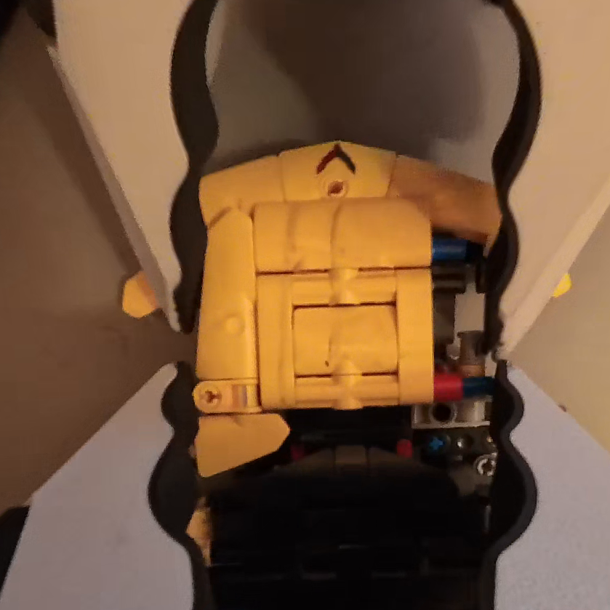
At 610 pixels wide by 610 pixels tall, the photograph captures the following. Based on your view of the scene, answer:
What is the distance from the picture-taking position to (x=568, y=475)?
0.290 feet

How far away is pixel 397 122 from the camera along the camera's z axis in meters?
0.171

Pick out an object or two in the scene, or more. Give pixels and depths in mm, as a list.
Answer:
- hood (332, 318): 132 mm

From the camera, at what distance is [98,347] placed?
0.597 ft

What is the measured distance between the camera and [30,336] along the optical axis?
7.23 inches

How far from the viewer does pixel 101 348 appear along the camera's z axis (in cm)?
18.2

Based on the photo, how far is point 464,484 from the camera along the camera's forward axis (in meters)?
0.134

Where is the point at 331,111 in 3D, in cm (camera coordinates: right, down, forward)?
(0.8, -4.8, 17.2)

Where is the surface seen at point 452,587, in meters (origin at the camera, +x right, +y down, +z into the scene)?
(0.037, 0.070, 0.130)

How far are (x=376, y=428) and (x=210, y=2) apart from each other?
9.0 cm

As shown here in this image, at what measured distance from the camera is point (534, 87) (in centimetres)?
10.0

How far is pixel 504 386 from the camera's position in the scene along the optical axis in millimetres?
117
